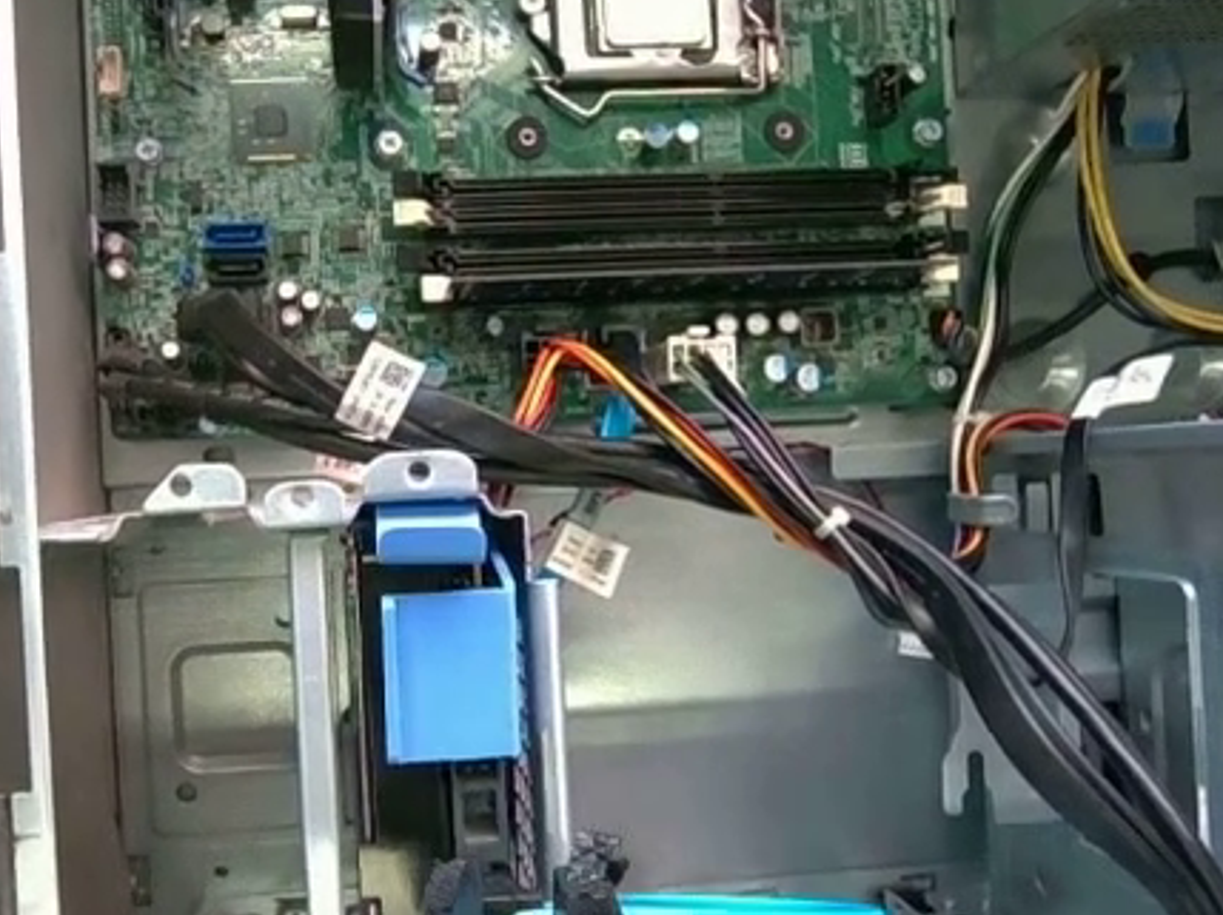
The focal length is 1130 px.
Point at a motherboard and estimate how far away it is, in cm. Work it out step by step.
Location: (483, 66)
Endpoints: (92, 95), (945, 95)
Size in pixels = 945 - 92 = 853 px
Actual size ≈ 24.5 cm
Depth = focal length × actual size / size in pixels = 1130 × 24.5 / 853 = 32.5 cm
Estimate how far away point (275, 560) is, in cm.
32.5
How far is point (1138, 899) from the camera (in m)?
0.270
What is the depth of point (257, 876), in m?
0.322
